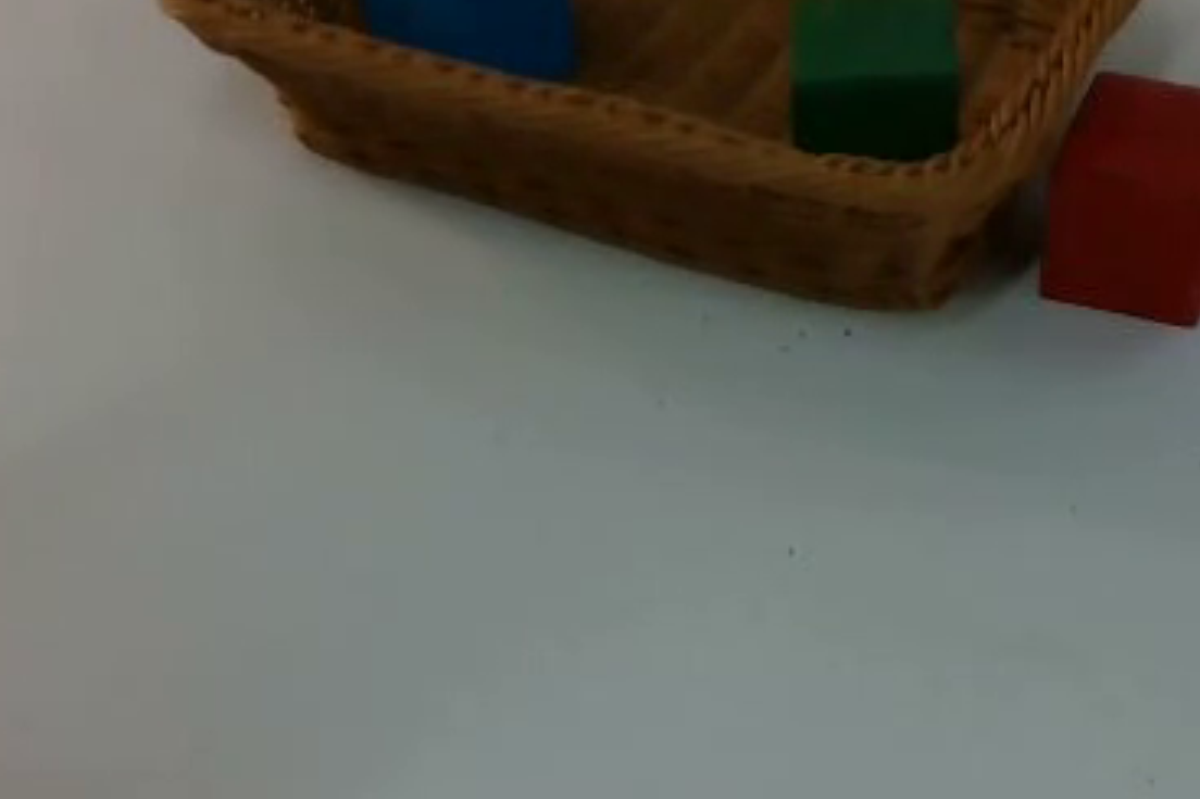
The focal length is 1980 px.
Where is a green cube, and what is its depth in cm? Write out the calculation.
Location: (878, 60)
Endpoints: (794, 75), (960, 75)
Size in the image = 960 - 794 = 166 px
Physical size: about 4.8 cm
Distance = focal length * physical size / size in the image = 1980 * 4.8 / 166 = 57.3 cm
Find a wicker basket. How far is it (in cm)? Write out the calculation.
Location: (660, 158)
Endpoints: (262, 73), (1084, 73)
Size in the image = 1084 - 262 = 822 px
Physical size: about 25.3 cm
Distance = focal length * physical size / size in the image = 1980 * 25.3 / 822 = 60.9 cm
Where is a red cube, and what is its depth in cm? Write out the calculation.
Location: (1146, 190)
Endpoints: (1124, 310), (1167, 83)
Size in the image = sqrt((1167 - 1124)^2 + (310 - 83)^2) = 231 px
Physical size: about 6.6 cm
Distance = focal length * physical size / size in the image = 1980 * 6.6 / 231 = 56.6 cm
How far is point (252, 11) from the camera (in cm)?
60.9
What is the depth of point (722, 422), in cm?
57.5
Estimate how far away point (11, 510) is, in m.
0.566
